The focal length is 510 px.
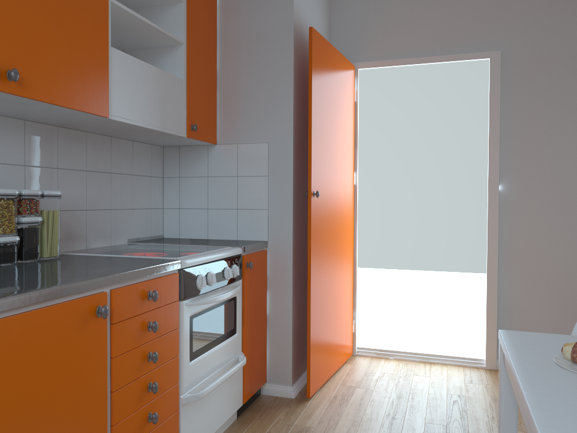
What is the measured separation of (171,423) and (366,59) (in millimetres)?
2709

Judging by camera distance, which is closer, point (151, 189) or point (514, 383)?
point (514, 383)

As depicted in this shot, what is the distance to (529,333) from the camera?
49.4 inches

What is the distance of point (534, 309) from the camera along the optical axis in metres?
3.32

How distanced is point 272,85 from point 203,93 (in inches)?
15.1

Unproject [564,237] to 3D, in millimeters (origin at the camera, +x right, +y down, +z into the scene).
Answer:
(1724, 132, 3257)

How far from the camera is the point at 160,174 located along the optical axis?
3.02 m

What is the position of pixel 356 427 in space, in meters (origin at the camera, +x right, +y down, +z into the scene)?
(0.33, 1.02, 2.48)

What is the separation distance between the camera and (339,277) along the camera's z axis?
3289mm

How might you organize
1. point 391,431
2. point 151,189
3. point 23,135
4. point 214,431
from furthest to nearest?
point 151,189
point 391,431
point 214,431
point 23,135

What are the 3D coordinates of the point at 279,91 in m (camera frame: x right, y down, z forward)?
(-0.05, -0.69, 2.83)

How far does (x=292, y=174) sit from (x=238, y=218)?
0.40 metres

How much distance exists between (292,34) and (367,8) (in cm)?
105

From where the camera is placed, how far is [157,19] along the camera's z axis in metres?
2.62

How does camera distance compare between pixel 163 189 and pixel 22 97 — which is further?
pixel 163 189

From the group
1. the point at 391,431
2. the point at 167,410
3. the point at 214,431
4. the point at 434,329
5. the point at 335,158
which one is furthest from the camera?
the point at 434,329

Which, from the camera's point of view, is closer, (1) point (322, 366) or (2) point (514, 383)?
(2) point (514, 383)

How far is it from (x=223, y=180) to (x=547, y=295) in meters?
2.17

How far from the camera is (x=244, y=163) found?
9.49ft

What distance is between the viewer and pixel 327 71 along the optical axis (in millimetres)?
2995

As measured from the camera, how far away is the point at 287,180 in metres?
2.82

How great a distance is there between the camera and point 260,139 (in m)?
2.87

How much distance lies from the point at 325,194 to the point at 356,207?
66cm
